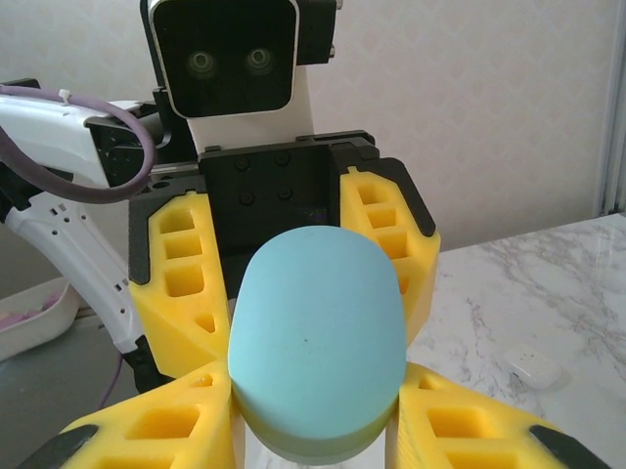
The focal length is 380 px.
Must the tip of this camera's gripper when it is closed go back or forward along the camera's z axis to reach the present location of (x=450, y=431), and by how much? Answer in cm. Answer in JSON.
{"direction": "back", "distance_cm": 2.2}

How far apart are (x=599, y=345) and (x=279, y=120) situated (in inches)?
20.04

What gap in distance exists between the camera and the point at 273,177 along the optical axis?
6.36 inches

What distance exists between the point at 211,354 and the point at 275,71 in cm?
9.2

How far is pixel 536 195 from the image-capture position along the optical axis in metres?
0.744

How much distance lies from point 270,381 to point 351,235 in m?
0.047

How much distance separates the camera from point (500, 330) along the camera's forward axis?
0.521 metres

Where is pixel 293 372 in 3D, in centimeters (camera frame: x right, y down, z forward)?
(-0.4, 2.9, 8.0)

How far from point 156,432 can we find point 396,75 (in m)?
0.653

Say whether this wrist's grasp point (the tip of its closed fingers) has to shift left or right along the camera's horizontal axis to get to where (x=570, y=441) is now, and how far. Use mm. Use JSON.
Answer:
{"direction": "right", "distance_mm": 39}

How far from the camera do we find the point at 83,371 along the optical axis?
64.9cm

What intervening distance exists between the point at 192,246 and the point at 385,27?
0.591 meters

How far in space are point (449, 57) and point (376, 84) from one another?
126 mm

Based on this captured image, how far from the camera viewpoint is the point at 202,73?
123 mm

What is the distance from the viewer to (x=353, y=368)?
8.1 centimetres

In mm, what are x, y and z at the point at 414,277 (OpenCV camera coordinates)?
(30, 13, 115)

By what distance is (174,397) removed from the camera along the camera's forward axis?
0.073 m

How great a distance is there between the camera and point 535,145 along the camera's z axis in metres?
0.697

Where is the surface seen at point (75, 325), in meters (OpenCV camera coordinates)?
(-0.494, 0.189, 0.784)

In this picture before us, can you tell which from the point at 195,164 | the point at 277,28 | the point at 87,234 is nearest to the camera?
the point at 277,28

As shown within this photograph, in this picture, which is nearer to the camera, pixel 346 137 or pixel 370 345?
pixel 370 345

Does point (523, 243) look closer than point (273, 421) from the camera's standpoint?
No

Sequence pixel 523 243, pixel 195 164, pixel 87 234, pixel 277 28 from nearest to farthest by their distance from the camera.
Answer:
pixel 277 28 < pixel 195 164 < pixel 87 234 < pixel 523 243

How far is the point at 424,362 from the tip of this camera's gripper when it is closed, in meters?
0.458

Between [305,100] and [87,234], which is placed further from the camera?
[87,234]

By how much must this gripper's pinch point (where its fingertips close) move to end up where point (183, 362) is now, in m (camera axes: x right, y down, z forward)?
(-0.037, 0.000, 0.011)

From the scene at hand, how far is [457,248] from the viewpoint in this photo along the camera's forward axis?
0.789 meters
